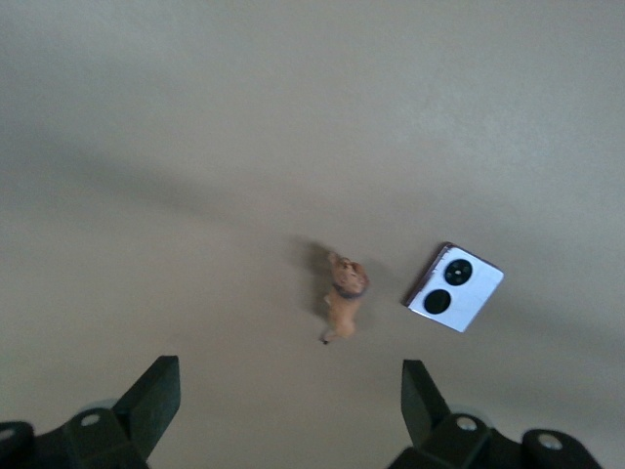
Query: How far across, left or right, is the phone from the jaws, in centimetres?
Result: 16.4 cm right
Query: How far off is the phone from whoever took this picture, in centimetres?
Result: About 40.5 cm
